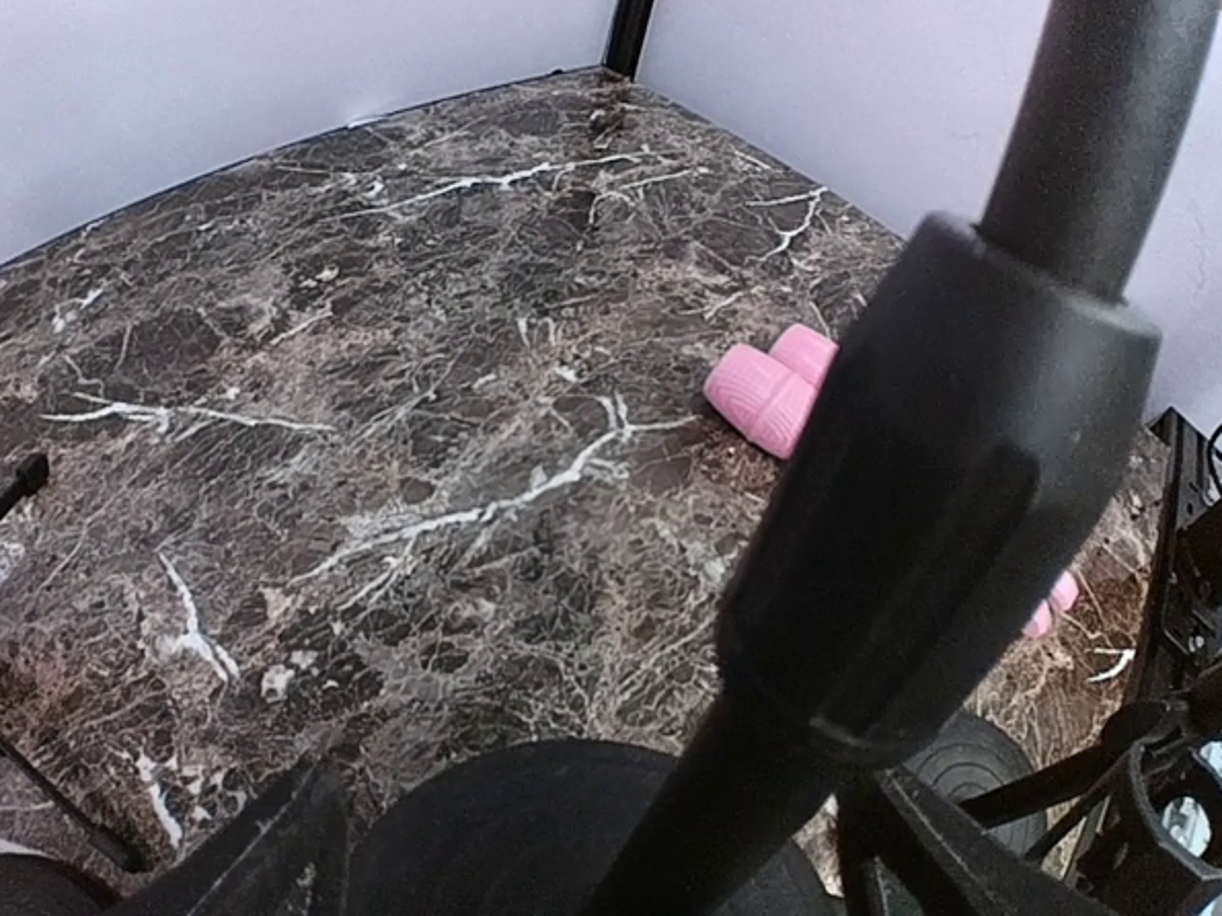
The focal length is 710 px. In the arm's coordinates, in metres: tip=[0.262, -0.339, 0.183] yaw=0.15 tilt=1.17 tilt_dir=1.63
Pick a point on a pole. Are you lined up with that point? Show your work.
Pole: at (1007, 341)
Where the gripper would land if lowered straight down: (595, 800)
Gap right in the picture: about 0.013 m
Gap up in the picture: about 0.010 m
Picture right, in the arm's axes = (cos(yaw), sin(yaw)) = (cos(0.15), sin(0.15)) = (0.989, 0.149)
Picture up, in the arm's axes = (-sin(yaw), cos(yaw)) = (-0.149, 0.989)
Move = gap right * picture right + gap up * picture up = 0.013 * (0.989, 0.149) + 0.010 * (-0.149, 0.989) = (0.011, 0.012) m
Goal = tip + move = (0.262, -0.339) + (0.011, 0.012) = (0.273, -0.327) m
Distance to move = sqrt(0.011^2 + 0.012^2) = 0.016 m
Lined up (within 0.02 m)? 0.016 < 0.02, so yes
